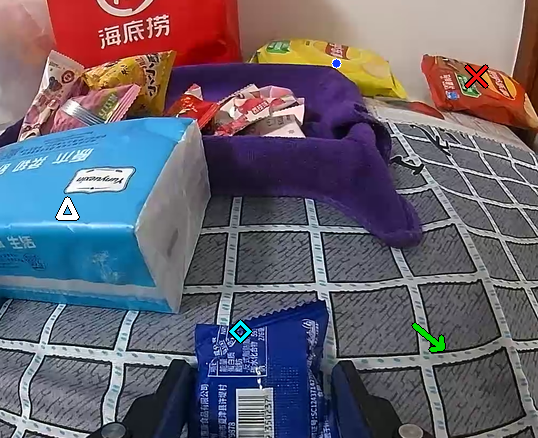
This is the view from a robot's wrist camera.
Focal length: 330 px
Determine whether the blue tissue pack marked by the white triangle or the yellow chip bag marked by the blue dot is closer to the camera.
blue tissue pack
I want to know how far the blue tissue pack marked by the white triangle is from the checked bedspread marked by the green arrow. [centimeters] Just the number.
15.8
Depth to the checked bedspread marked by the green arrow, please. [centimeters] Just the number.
11.7
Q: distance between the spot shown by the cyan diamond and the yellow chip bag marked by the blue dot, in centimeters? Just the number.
34.8
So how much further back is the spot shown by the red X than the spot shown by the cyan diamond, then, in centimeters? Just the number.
26.8
